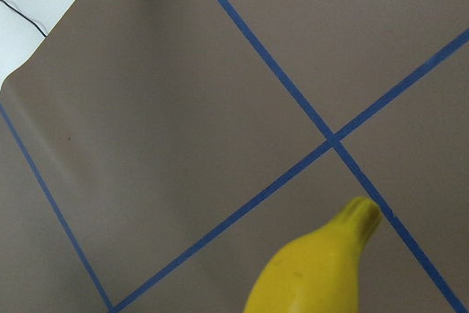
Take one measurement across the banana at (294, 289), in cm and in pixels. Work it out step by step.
True span ≈ 3.7 cm
Endpoints: (256, 282), (357, 302)
Apparent span = √((357 − 256)² + (302 − 282)²) = 103 px
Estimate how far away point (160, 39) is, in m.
0.555
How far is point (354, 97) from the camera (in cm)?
45.5
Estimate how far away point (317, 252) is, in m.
0.151
